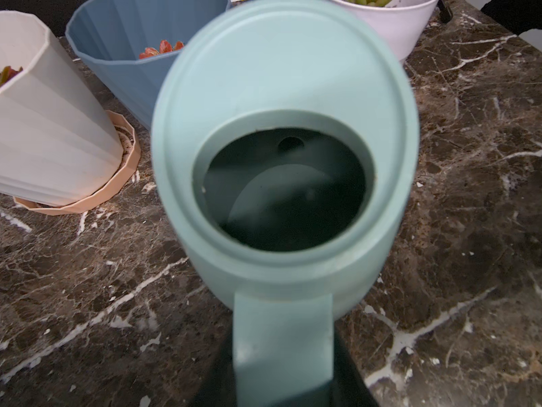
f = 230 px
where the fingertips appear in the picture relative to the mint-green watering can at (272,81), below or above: below
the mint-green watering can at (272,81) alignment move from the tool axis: 0.5 centimetres left, then 8.6 centimetres up
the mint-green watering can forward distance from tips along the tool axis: 2.3 centimetres
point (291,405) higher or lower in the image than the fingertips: lower
